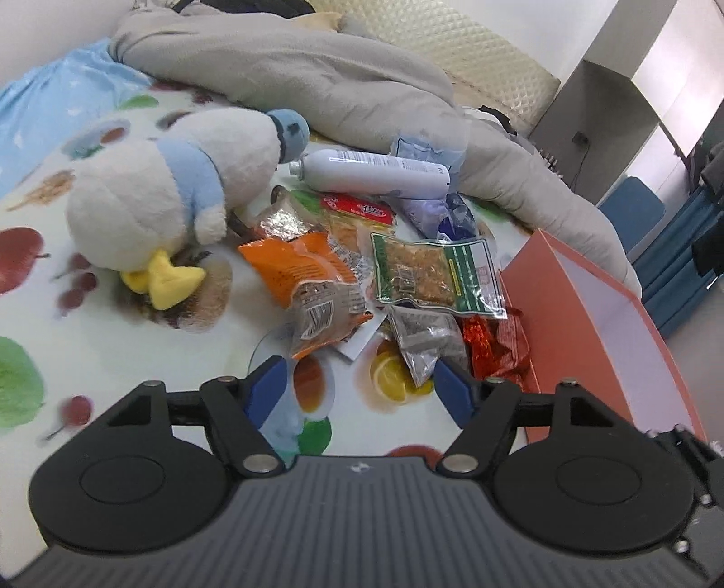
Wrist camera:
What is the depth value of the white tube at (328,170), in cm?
41.0 cm
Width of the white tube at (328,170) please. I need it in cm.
5.7 cm
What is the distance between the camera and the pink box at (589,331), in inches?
10.9 in
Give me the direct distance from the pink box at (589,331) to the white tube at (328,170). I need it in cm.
35.1 cm
